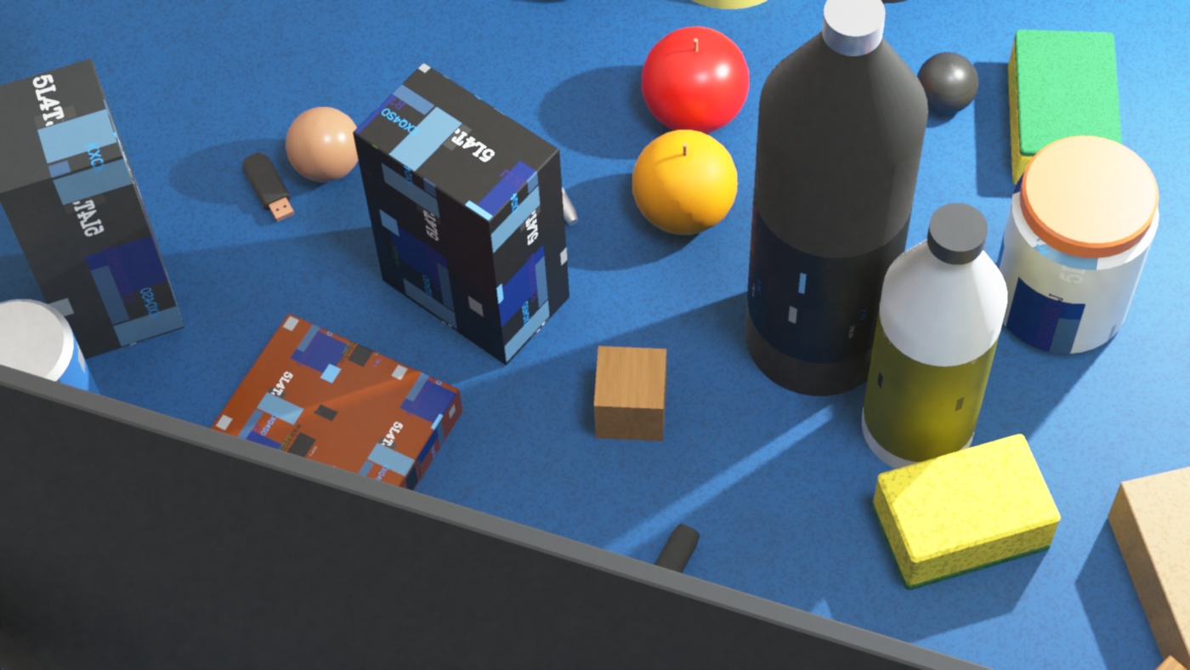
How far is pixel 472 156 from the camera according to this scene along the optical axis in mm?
1248

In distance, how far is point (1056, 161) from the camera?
4.208 feet

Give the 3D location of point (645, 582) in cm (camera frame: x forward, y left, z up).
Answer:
(78.8, -1.8, -8.7)

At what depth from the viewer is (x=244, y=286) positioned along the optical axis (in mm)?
1397

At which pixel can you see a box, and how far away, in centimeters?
(465, 212), 123.7 centimeters

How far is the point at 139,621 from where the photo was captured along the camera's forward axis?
3.345 feet

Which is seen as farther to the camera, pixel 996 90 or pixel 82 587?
pixel 996 90

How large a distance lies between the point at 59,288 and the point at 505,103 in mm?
325

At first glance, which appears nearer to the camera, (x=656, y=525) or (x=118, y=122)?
(x=656, y=525)

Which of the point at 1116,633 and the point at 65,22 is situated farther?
the point at 65,22

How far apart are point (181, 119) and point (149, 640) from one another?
0.51m

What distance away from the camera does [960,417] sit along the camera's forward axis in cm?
126.6

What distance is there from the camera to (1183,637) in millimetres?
1214

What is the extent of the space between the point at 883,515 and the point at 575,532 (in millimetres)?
179

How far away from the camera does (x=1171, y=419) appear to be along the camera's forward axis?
1332 mm

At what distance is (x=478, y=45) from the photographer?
1.49 m

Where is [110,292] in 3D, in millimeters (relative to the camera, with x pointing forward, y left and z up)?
(1323, 287, 25)

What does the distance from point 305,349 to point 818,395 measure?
1.015 ft
